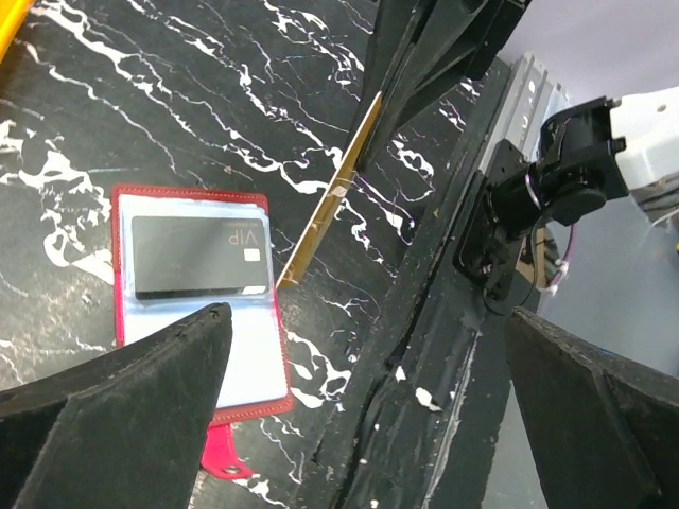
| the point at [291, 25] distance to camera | 43.3 centimetres |
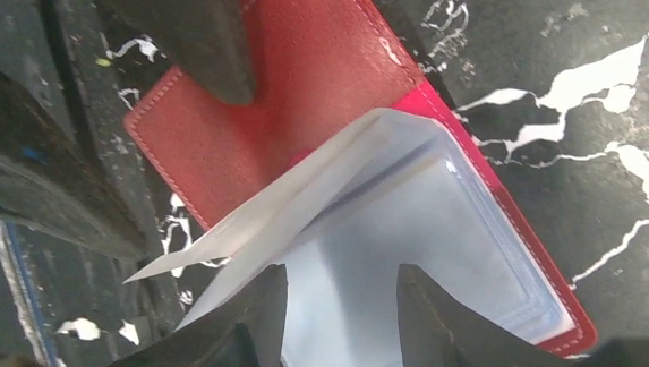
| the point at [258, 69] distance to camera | 17.0 centimetres |
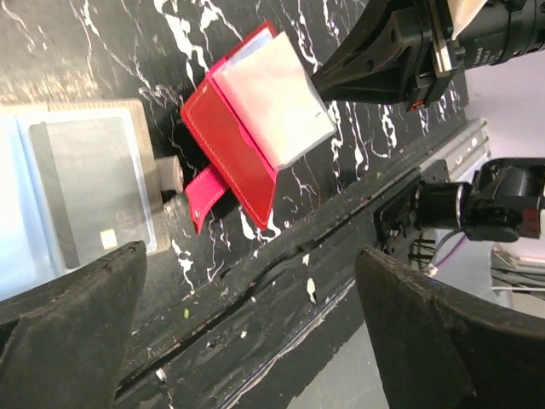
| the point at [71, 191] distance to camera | 21.0 centimetres |
